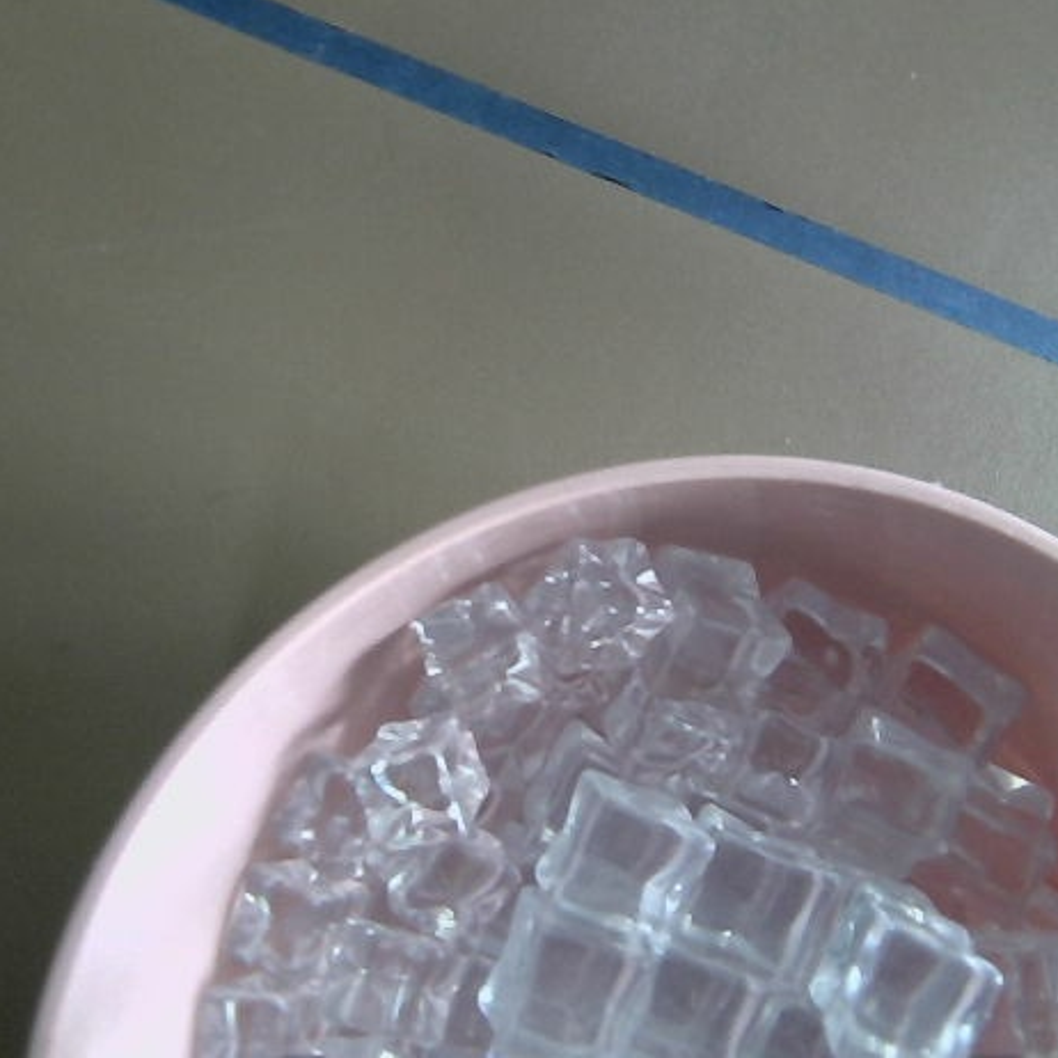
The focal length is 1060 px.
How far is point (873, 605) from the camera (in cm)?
20.6
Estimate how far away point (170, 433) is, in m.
0.246
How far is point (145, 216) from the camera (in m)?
0.248
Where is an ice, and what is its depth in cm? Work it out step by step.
Position in the image: (628, 850)
Edge pixels: (594, 917), (658, 790)
Apparent size = sqrt((658 - 594)**2 + (917 - 790)**2) = 142 px
Actual size ~ 2.6 cm
Distance from the camera = focal length * actual size / apparent size = 1060 * 2.6 / 142 = 19.4 cm
